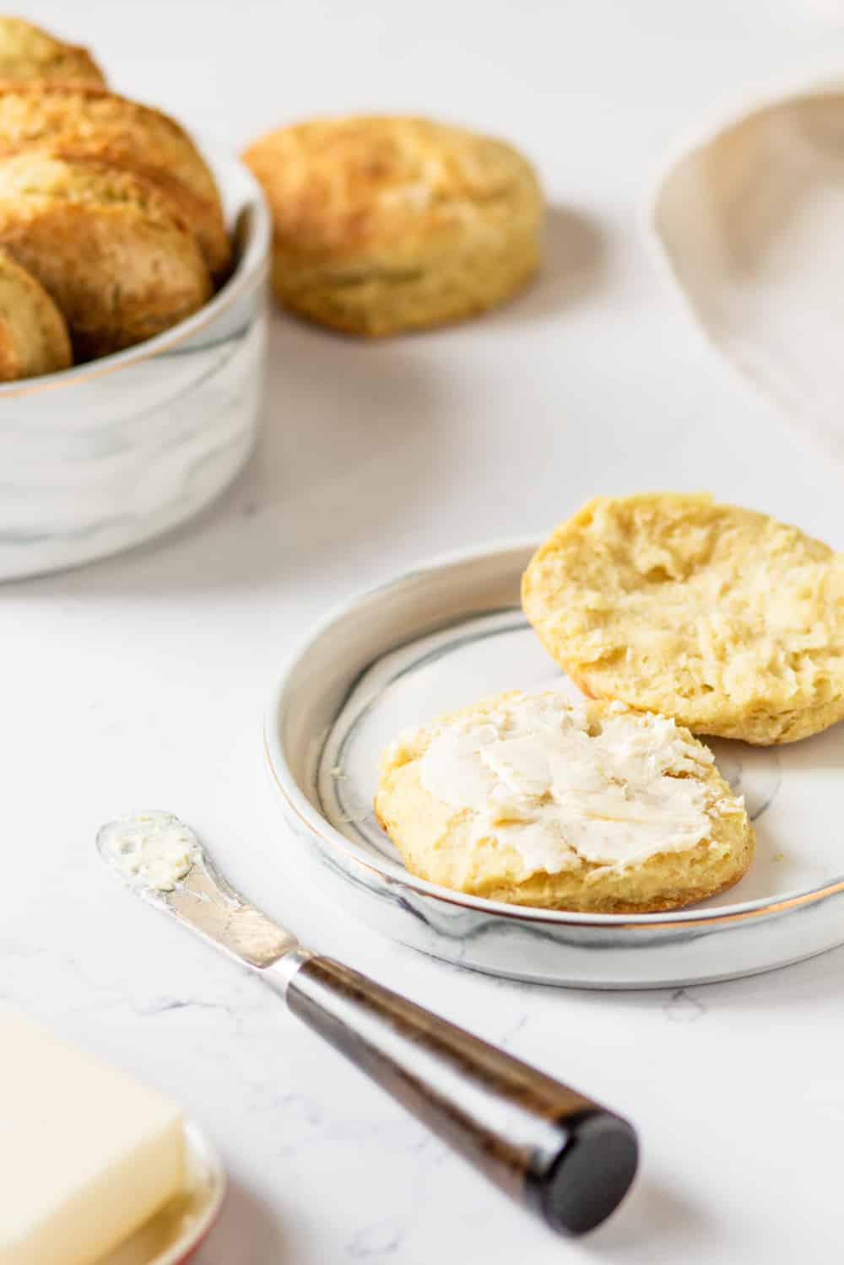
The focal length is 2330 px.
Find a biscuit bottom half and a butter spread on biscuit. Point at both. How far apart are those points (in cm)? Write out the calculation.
Biscuit bottom half: pixel (563, 806), depth ≈ 44.2 cm
Butter spread on biscuit: pixel (577, 782), depth ≈ 44.6 cm
Offset across the image ≈ 0.5 cm
Depth offset = 44.6 - 44.2 = 0.4 cm
Distance = √(offset across the image² + depth offset²) = √(0.5² + 0.4²) = 0.6 cm
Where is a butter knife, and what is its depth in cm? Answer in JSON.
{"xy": [405, 1047], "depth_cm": 39.9}
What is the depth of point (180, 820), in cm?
48.4
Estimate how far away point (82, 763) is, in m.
0.51
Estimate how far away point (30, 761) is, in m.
0.51
